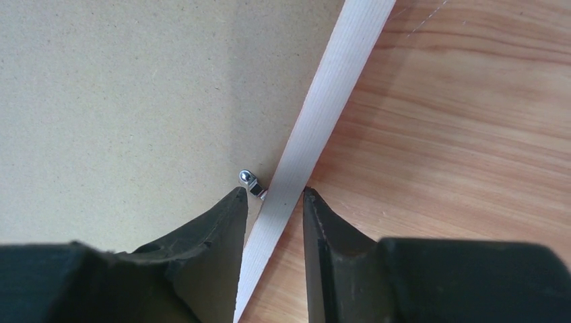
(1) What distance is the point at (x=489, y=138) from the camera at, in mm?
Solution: approximately 122 millimeters
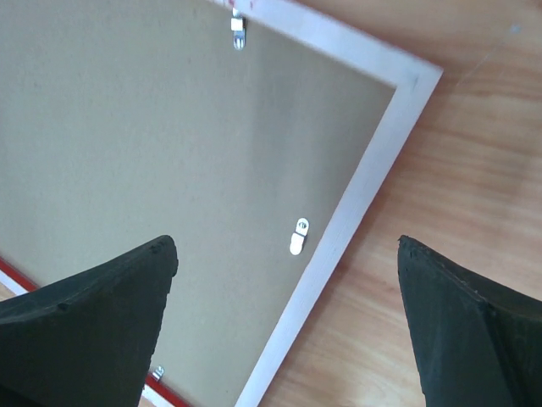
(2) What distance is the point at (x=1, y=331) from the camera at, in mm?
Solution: approximately 67 millimeters
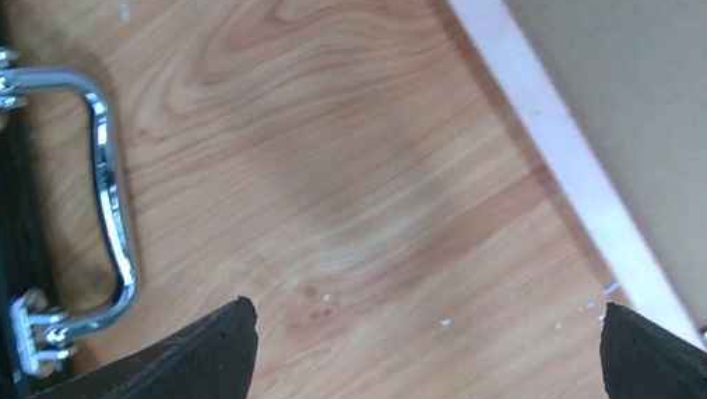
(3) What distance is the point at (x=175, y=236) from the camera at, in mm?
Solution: approximately 263 millimeters
